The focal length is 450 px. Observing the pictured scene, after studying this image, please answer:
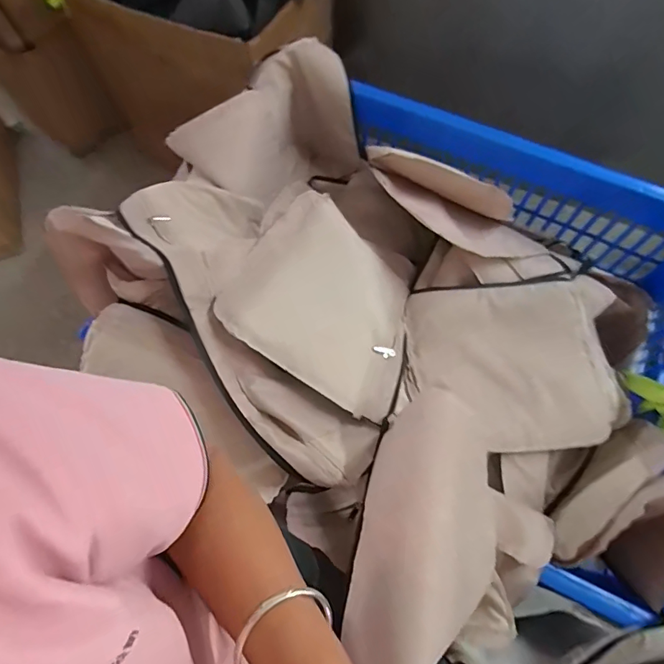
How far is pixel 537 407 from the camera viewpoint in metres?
0.683

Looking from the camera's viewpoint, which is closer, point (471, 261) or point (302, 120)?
point (471, 261)

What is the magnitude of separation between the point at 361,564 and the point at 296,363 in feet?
0.780

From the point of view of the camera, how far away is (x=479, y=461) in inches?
21.81

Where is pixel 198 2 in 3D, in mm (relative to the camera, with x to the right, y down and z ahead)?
(-247, -605, 834)

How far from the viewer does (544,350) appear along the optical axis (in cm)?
71.7

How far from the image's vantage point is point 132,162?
4.349 ft

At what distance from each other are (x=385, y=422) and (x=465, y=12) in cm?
111.1

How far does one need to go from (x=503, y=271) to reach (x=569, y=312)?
12.3 cm

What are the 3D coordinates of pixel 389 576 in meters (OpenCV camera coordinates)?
(0.052, 0.224, 0.415)

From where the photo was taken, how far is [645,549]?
53.0cm

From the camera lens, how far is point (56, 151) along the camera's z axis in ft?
4.272

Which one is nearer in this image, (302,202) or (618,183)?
(302,202)

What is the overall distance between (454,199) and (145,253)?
20.65 inches

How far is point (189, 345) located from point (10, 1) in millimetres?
955

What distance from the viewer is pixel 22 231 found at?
130.6 centimetres

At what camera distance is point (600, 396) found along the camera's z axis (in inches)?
27.42

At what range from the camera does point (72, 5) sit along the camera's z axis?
94.8 centimetres

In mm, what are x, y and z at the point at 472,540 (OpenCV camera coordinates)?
(142, 212, 462)

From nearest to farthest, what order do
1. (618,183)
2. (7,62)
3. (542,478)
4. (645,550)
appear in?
(645,550) < (542,478) < (618,183) < (7,62)

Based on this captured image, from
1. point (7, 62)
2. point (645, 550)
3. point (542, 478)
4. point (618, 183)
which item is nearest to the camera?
point (645, 550)

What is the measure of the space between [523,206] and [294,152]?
465 mm

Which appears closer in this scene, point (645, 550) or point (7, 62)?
point (645, 550)
